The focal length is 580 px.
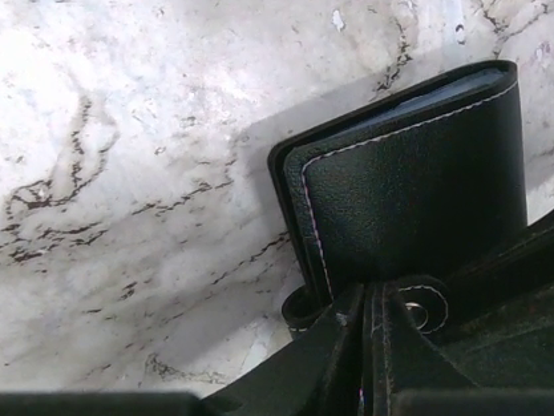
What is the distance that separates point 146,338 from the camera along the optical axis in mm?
145

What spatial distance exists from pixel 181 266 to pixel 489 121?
8.5 centimetres

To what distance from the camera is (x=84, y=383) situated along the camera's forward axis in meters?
0.142

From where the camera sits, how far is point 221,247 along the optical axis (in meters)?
0.146

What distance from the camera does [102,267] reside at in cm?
13.5

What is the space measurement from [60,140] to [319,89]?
5.8cm

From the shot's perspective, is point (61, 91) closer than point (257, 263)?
Yes

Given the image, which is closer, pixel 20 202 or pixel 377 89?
pixel 20 202

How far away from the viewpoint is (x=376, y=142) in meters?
0.136

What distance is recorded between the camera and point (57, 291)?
0.435ft

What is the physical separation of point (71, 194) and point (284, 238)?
52mm

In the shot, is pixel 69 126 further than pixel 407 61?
No

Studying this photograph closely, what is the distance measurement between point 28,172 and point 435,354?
0.085 metres

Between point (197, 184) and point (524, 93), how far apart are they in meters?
0.108

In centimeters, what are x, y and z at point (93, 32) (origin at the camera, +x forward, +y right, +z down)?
(11.9, -3.4, -3.3)

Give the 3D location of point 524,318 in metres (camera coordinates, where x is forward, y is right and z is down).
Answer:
(0.121, 0.055, 0.025)

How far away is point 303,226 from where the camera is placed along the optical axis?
0.138m

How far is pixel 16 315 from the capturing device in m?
0.130

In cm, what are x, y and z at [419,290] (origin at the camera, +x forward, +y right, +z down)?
(14.7, 3.7, 2.2)

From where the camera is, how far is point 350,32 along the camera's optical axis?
142mm
